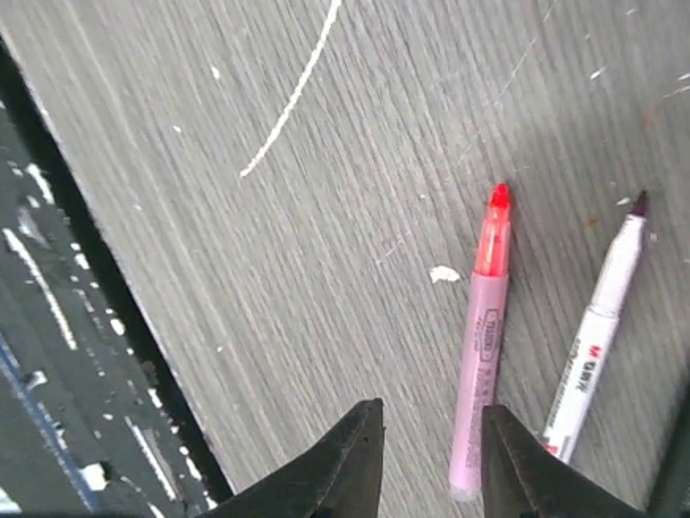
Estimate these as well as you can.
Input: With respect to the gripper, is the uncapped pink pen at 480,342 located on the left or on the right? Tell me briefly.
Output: From what I can see, right.
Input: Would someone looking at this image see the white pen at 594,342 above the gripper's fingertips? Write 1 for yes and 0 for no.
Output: 1.
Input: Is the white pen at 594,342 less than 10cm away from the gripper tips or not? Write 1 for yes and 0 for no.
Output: 1
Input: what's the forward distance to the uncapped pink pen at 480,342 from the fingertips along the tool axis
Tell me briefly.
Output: The uncapped pink pen at 480,342 is 4cm ahead.
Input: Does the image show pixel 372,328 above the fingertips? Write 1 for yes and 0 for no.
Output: 1.
